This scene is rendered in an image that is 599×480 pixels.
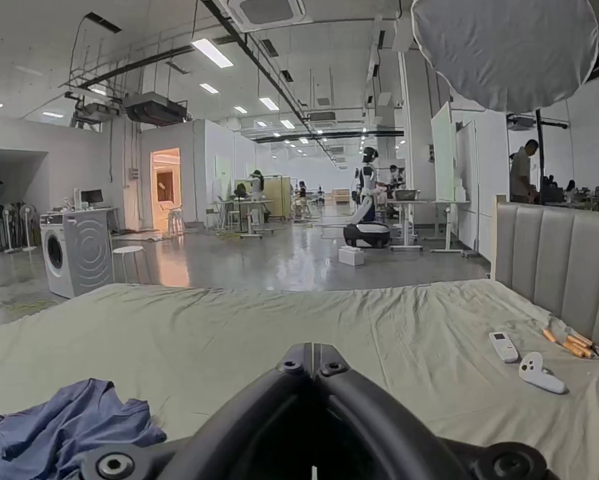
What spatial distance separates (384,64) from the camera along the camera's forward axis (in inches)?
255.88

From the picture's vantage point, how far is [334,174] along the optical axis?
741.2cm

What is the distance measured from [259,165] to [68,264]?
6211 millimetres

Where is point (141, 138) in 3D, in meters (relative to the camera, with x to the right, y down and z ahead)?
(-4.697, -2.927, 7.369)

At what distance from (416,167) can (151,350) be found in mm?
5862

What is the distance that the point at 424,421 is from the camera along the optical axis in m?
0.437

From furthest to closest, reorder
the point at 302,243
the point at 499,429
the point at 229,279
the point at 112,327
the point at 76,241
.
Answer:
the point at 302,243
the point at 229,279
the point at 76,241
the point at 112,327
the point at 499,429

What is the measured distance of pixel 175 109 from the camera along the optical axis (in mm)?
6711

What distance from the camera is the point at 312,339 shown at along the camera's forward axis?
31.70 inches

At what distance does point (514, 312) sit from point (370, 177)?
3621 millimetres

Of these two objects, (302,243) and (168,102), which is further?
(168,102)

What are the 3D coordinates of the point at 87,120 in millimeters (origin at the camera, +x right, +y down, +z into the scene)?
(-5771, -3089, 5946)

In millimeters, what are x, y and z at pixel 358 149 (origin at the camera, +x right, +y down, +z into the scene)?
(1536, -2367, 7219)

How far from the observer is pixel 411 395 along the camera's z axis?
20.34 inches

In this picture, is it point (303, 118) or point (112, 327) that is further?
point (303, 118)

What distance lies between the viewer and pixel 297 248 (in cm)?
467.0

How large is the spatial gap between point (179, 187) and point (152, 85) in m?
3.025

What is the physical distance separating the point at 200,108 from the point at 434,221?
7016mm

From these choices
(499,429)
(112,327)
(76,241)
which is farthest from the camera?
(76,241)

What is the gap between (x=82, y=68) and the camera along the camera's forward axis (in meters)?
5.315

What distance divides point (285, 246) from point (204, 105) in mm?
5562

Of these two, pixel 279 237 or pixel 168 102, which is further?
pixel 168 102

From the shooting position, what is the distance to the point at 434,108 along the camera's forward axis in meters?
5.333
